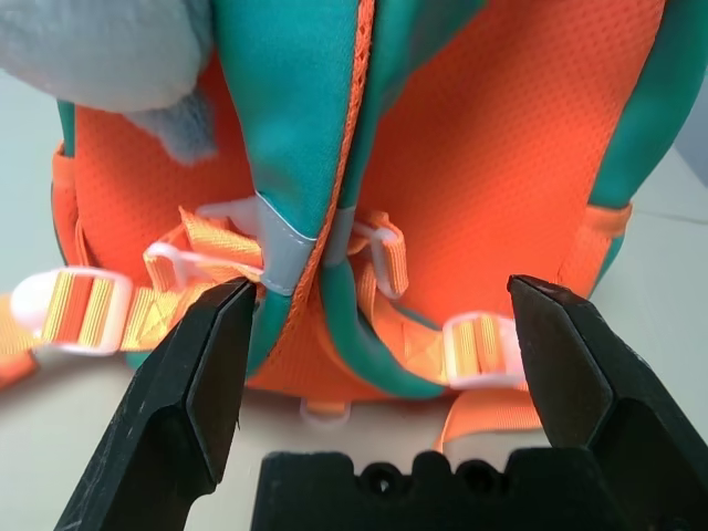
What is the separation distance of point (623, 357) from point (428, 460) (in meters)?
0.049

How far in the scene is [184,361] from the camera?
0.089 meters

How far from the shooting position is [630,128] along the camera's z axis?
0.172 meters

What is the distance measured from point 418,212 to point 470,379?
3.03 inches

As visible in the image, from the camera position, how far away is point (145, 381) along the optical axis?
0.084m

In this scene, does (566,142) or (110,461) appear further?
(566,142)

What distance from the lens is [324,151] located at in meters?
0.118

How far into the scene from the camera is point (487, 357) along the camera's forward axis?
190 millimetres

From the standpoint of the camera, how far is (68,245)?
0.637 feet

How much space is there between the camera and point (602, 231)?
0.196 m

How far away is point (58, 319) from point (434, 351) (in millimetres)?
160

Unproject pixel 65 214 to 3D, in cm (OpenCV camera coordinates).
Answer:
(-12.4, -2.2, 19.0)

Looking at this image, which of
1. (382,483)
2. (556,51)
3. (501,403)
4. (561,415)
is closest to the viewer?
(382,483)

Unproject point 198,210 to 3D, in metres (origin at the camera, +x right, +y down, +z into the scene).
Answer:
(-0.058, -0.020, 0.169)

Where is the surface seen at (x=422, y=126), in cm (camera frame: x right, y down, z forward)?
(2.8, -5.2, 16.5)

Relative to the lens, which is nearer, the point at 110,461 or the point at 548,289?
the point at 110,461

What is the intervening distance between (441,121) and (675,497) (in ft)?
0.439

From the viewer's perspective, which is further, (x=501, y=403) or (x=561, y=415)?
(x=501, y=403)

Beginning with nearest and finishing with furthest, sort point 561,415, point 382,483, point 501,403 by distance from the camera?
point 382,483, point 561,415, point 501,403

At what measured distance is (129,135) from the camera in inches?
6.25

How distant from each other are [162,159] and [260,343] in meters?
0.077

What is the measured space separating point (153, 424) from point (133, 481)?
0.034 ft

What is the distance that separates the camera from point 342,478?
0.061 metres
